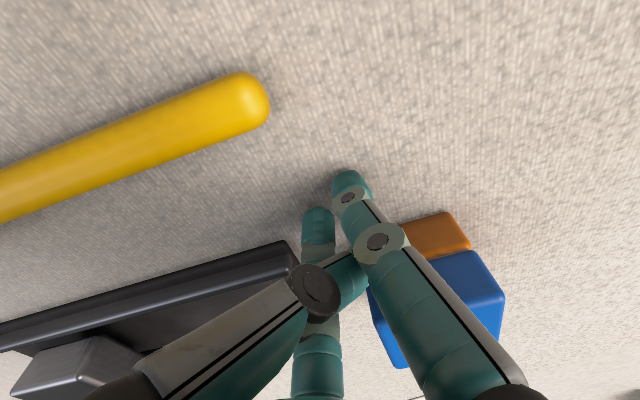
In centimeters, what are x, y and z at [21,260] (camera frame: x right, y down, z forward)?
(-18.5, 3.7, 16.7)

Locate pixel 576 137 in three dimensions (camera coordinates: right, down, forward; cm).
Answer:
(13.0, -3.2, 13.7)

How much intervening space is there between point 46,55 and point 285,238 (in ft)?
0.432

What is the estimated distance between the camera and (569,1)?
0.100 m

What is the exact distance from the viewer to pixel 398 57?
0.356 ft

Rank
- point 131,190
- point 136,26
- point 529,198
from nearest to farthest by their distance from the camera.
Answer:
point 136,26
point 131,190
point 529,198

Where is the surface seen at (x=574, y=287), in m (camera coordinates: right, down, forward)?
(0.216, 0.074, 0.228)

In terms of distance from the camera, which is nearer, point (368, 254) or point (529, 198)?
point (368, 254)

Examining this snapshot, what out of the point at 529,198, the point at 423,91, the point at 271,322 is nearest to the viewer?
the point at 271,322

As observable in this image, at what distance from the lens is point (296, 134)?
0.126 meters

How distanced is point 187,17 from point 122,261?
0.152 meters

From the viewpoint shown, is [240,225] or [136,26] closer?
[136,26]

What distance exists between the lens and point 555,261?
0.203 m

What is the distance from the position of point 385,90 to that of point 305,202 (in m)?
0.071

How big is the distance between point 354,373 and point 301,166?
29.1cm

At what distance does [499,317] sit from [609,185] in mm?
113

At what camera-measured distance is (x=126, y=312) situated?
6.92 inches

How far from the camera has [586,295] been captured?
0.780ft

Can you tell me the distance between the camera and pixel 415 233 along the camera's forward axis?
0.510ft

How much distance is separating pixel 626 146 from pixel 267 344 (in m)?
0.201

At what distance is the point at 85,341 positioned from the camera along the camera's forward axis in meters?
0.188

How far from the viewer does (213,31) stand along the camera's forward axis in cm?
9.9

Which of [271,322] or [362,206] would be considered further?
[362,206]
